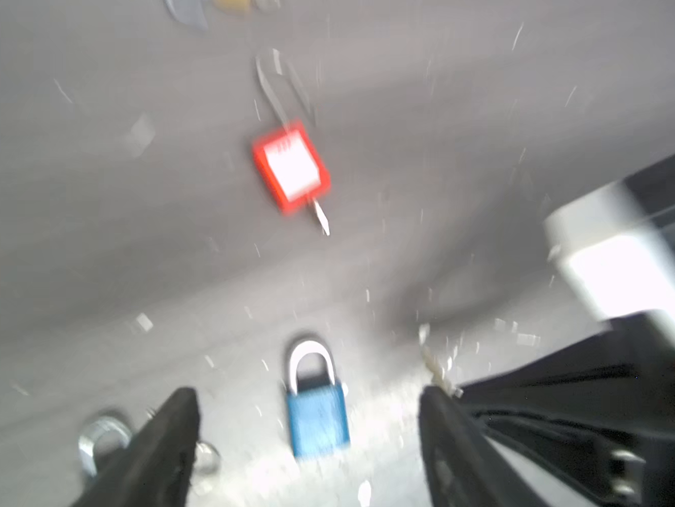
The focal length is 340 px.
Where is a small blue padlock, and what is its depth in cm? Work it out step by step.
Position in the image: (317, 407)
Edges: (287, 401), (343, 394)
Span in pixels = sqrt((343 - 287)**2 + (401 - 394)**2) = 56 px
Actual span ~ 3.7 cm
Depth = focal length * actual span / span in pixels = 340 * 3.7 / 56 = 22.5 cm
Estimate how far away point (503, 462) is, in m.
0.068
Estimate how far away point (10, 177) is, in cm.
21.9
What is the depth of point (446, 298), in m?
0.263
